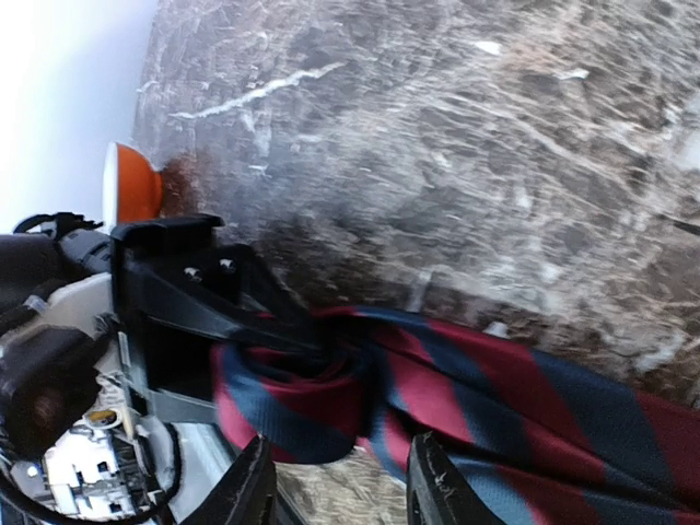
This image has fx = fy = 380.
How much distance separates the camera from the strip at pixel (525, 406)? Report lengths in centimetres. 9 cm
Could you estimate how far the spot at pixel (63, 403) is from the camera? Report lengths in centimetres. 10 cm
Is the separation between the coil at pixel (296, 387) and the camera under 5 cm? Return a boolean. false
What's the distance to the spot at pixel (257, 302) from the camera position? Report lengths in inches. 6 in
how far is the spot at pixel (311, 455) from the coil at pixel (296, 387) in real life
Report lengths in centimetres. 3 cm
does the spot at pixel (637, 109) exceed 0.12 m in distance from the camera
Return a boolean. false
